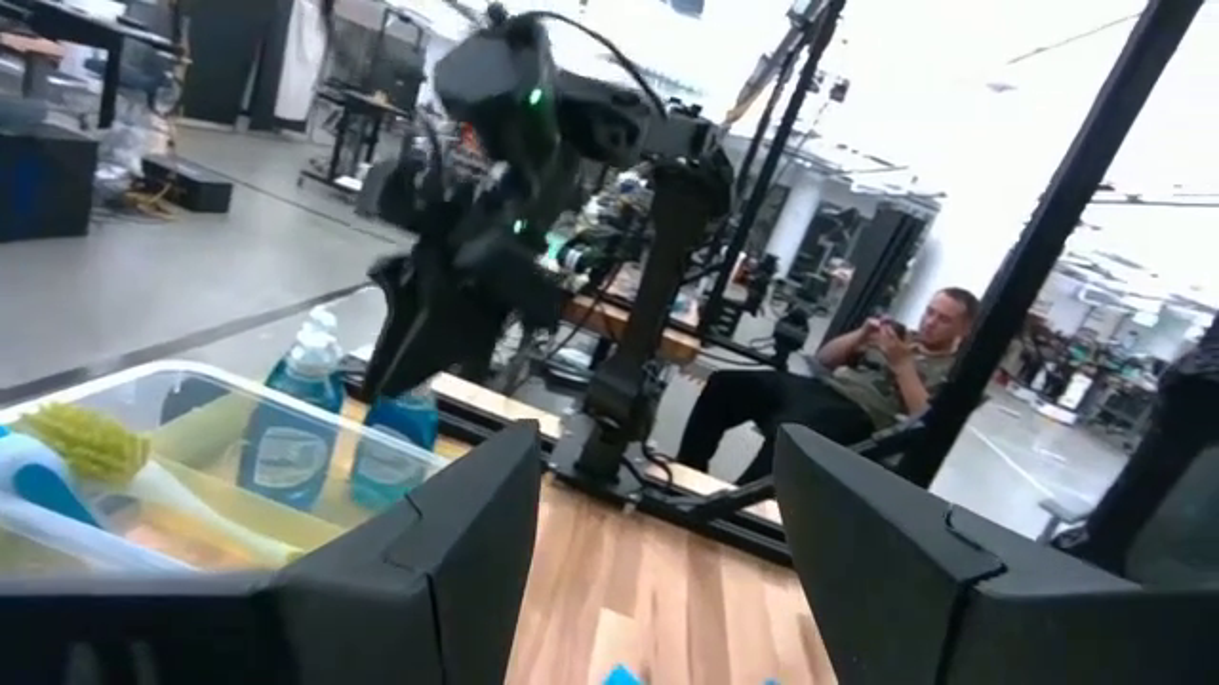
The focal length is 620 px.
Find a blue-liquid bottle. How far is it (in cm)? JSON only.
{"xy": [290, 438], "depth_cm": 46.9}
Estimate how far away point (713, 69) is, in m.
4.716
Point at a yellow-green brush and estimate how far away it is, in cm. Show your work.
Position in the image: (103, 450)
Opposite edges: (69, 464), (99, 413)
Size in pixels = sqrt((99 - 69)^2 + (464 - 413)^2) = 59 px
Actual size ≈ 3.1 cm
Depth = focal length * actual size / size in pixels = 620 * 3.1 / 59 = 32.6 cm
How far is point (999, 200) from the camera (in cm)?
460.7
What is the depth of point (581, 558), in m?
0.662
